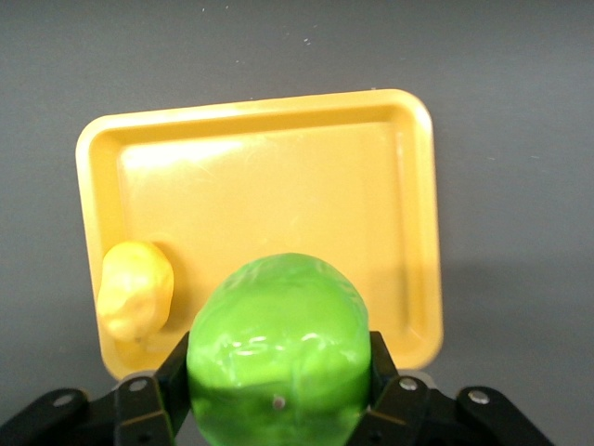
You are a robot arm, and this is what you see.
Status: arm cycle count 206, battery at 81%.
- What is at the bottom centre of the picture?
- It is a shiny, round green object that looks like an apple.
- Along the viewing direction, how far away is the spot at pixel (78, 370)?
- Around 0.38 m.
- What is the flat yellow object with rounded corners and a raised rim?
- A tray
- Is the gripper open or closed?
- Closed around an object
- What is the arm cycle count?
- 206 cycles
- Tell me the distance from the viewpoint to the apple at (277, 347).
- Approximately 0.12 m.
